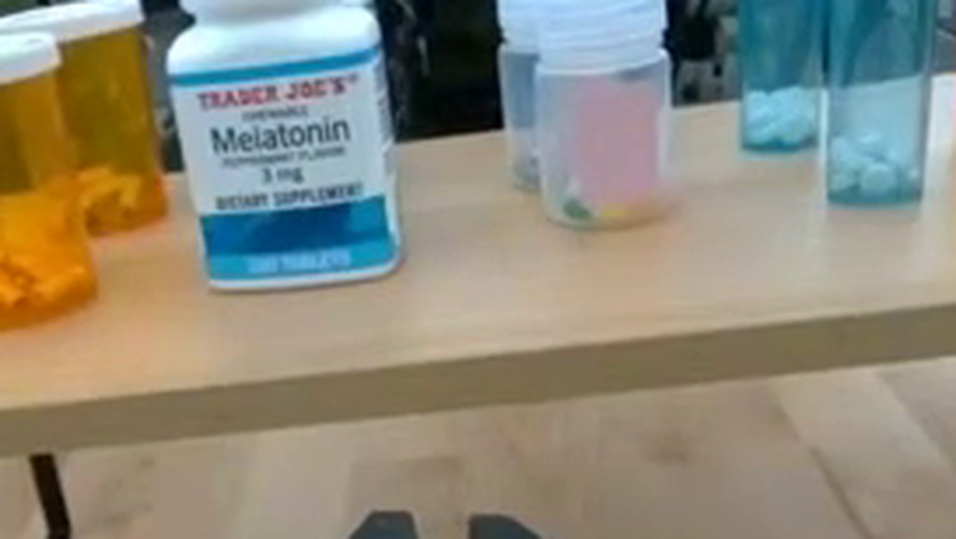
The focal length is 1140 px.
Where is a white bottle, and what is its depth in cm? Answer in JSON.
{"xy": [278, 110], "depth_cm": 26.1}
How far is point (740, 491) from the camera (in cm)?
42.8
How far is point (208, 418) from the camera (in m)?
0.241
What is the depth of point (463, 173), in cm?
35.1
